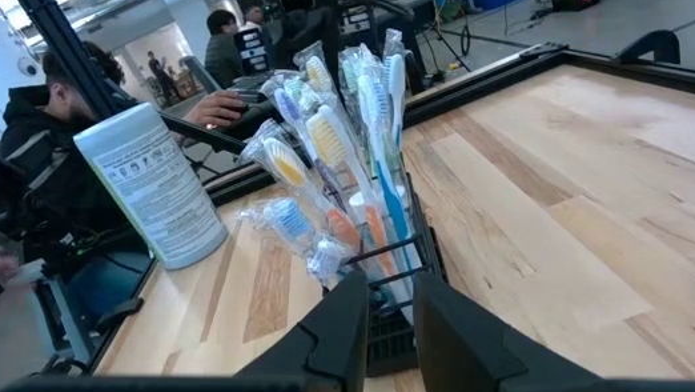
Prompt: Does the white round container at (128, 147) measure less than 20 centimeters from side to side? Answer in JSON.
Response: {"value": true}

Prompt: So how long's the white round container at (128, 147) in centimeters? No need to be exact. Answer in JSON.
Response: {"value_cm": 21}

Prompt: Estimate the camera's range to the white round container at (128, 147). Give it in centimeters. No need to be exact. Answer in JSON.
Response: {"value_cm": 53}

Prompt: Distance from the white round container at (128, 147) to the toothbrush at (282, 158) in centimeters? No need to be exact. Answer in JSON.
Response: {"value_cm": 39}

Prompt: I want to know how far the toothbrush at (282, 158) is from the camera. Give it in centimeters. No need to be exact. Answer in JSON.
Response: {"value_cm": 23}

